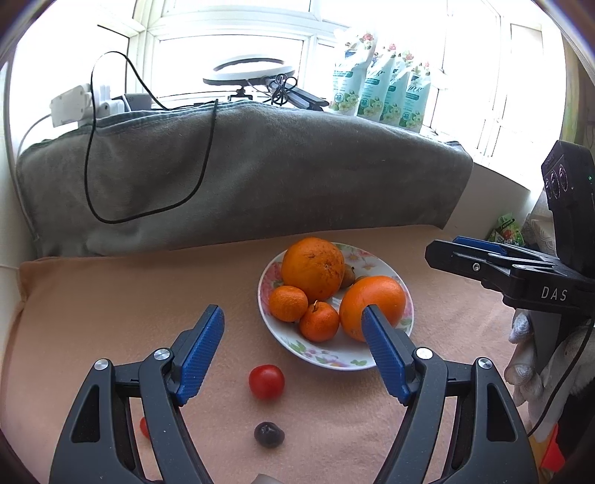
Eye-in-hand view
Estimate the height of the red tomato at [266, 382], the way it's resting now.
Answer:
I'd say 2.4 centimeters.
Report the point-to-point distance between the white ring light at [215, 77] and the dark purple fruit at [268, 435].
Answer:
About 61.3 centimeters.
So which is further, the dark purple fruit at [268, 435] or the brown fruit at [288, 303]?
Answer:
My answer is the brown fruit.
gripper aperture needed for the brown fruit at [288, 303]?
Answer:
It measures about 3.7 centimeters.
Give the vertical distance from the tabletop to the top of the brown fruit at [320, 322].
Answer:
Its top is 3.6 centimeters up.
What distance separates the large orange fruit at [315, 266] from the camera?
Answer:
Depth: 23.0 centimeters.
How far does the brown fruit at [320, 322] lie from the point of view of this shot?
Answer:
I'd say 20.7 centimeters.
